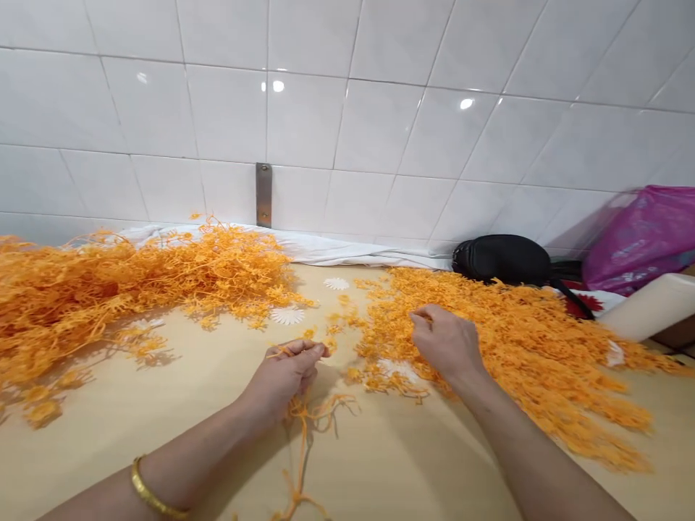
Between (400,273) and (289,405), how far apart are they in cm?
44.9

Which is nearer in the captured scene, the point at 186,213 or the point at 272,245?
the point at 272,245

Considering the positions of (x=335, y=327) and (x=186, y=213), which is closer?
(x=335, y=327)

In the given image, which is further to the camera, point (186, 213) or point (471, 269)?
point (471, 269)

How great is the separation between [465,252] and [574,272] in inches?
14.44

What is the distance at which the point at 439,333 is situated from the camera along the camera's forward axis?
268mm

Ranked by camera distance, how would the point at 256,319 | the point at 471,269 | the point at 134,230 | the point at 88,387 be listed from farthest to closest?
the point at 471,269
the point at 134,230
the point at 256,319
the point at 88,387

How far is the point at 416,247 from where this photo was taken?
0.674m

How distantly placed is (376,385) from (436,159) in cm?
59.0

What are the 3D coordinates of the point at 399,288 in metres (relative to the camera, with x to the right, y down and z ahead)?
(0.113, 0.085, 0.537)

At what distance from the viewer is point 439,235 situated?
68.4 cm

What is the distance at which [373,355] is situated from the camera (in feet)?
1.121

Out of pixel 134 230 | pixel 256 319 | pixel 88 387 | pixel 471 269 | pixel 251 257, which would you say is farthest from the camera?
pixel 471 269

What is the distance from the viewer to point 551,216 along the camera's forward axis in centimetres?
70.4

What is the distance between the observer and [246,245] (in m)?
0.454

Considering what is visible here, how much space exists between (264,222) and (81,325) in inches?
16.92

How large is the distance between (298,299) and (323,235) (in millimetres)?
263

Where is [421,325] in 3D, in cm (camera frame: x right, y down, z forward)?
(8.9, 10.7, 29.9)

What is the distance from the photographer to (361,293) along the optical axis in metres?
0.502

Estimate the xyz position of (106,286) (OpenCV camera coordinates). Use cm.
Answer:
(-38.8, 5.7, 30.6)

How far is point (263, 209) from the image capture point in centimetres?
54.5

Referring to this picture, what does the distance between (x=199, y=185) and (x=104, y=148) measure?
0.209 metres

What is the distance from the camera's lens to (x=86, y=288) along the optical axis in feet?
0.898
